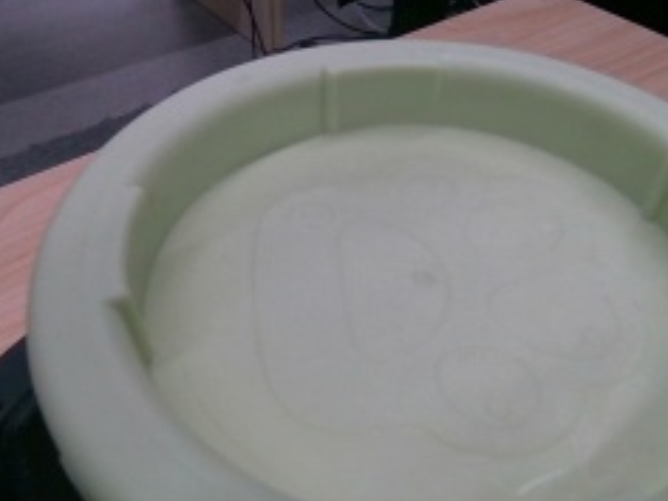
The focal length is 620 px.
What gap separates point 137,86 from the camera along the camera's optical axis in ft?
4.888

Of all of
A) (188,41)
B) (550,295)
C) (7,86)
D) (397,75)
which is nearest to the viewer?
(550,295)

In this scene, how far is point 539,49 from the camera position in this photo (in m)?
0.409

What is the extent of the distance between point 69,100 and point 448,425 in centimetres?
154.6

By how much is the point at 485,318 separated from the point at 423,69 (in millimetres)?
46

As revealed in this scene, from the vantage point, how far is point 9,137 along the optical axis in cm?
133.2

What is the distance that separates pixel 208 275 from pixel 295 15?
5.507ft

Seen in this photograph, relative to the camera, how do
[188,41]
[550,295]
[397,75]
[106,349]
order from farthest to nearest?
[188,41], [397,75], [550,295], [106,349]

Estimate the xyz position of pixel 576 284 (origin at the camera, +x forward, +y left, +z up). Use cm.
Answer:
(8.7, -3.4, -0.5)

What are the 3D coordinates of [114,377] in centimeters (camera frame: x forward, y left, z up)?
(6.1, 2.2, -1.3)

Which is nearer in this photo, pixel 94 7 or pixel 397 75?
pixel 397 75

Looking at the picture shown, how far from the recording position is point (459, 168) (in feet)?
0.336

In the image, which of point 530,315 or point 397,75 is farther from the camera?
point 397,75

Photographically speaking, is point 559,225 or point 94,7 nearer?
point 559,225

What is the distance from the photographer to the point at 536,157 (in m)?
0.105

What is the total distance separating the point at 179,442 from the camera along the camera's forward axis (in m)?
0.056

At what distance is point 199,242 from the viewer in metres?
0.090

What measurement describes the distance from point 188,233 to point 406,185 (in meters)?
0.035

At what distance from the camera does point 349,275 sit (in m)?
0.087

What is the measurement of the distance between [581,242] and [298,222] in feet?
0.140

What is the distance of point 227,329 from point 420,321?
26 millimetres

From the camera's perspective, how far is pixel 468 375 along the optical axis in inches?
3.01

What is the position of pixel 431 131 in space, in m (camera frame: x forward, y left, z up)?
(0.110, -0.017, 0.021)
